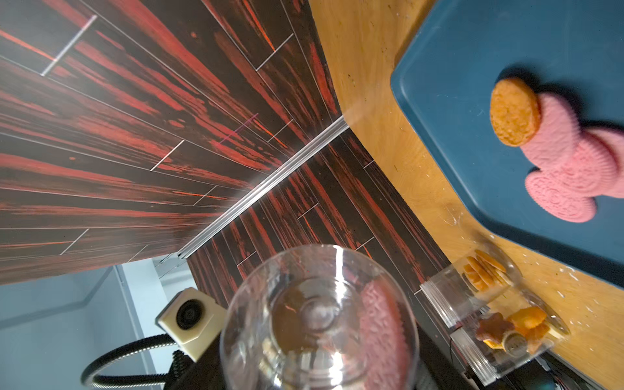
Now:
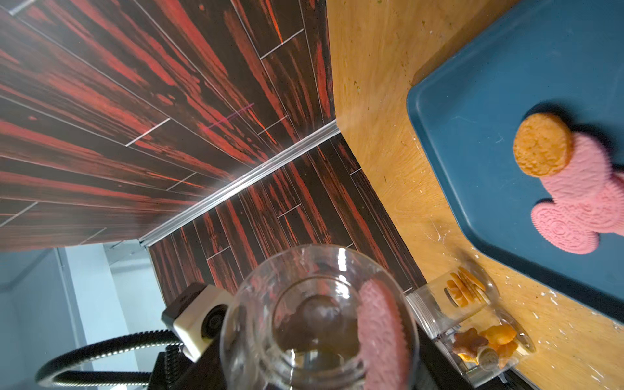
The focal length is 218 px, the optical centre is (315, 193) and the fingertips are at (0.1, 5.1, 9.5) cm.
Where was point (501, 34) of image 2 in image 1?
[453, 5]
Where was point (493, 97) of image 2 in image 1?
[463, 69]
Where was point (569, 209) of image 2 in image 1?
[555, 175]
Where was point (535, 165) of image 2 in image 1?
[511, 134]
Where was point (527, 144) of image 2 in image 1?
[501, 113]
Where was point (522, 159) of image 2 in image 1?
[499, 129]
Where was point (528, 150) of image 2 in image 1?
[502, 119]
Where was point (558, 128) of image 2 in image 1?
[521, 92]
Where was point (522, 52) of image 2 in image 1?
[475, 19]
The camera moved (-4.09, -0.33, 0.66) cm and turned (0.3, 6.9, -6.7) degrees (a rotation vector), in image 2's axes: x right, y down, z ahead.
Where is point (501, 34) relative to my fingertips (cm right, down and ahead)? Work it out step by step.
In image 1: (453, 5)
Lens distortion: small
Without the rotation = (453, 5) rotated by (-0.3, -6.9, 6.7) degrees = (437, 35)
Parallax in x = 437 - 501 = -64 px
Pixels from centre = 437 - 315 = 122 px
Depth = (focal length × move right - pixels from centre × move ahead) / parallax = (218 × (-4.09) - 122 × 0.66) / (-64) = (-891.62 - 80.52) / (-64) = -972.14 / (-64) = 15.2 cm
Right of the camera ≈ 12.9 cm
Down from the camera ≈ -10.3 cm
Offset = (right, down, depth) - fingertips = (12.9, -10.3, 15.2) - (0.1, 5.1, 9.5) = (12.8, -15.4, 5.7) cm
Would closing now pinch that exact spot? no
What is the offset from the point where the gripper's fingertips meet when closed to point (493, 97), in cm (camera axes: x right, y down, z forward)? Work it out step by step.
In image 1: (463, 69)
Lens distortion: small
Without the rotation = (463, 69) rotated by (-0.3, -6.9, 6.7) degrees = (439, 95)
Parallax in x = 439 - 493 = -54 px
Pixels from centre = 439 - 315 = 124 px
Depth = (focal length × move right - pixels from centre × move ahead) / parallax = (218 × (-4.09) - 124 × 0.66) / (-54) = (-891.62 - 81.84) / (-54) = -973.46 / (-54) = 18.0 cm
Right of the camera ≈ 14.7 cm
Down from the camera ≈ -7.4 cm
Offset = (right, down, depth) - fingertips = (14.7, -7.4, 18.0) - (0.1, 5.1, 9.5) = (14.6, -12.5, 8.5) cm
Would closing now pinch that exact spot? no
